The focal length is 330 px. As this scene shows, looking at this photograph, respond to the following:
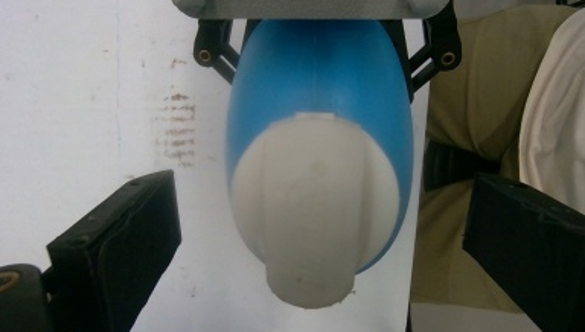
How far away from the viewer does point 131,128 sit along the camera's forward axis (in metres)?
0.324

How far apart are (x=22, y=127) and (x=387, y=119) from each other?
1.241 feet

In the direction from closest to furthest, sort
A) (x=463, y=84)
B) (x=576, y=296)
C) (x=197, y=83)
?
(x=576, y=296)
(x=197, y=83)
(x=463, y=84)

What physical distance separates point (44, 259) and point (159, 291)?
127 mm

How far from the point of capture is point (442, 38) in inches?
4.10

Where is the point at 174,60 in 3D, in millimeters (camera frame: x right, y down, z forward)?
(-114, -102, 316)

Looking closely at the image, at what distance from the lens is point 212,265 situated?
338 millimetres

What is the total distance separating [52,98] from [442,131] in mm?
457

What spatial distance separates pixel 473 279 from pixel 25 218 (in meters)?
0.521

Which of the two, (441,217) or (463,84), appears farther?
(441,217)

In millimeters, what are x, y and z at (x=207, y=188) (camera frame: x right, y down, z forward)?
(-84, 22, 329)

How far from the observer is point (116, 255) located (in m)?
0.068

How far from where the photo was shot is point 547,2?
909mm

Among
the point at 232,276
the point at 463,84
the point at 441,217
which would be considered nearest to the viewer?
the point at 232,276

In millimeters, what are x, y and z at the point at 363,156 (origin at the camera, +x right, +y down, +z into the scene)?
(19, -3, 88)

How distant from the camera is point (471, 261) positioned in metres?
0.418

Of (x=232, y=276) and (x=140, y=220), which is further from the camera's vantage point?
(x=232, y=276)

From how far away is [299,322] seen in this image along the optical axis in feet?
1.120

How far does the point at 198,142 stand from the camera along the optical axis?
0.324 meters

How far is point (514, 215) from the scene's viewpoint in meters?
0.080

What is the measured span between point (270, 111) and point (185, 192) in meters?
0.256

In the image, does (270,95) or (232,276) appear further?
(232,276)

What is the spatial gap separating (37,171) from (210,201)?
18.2 centimetres
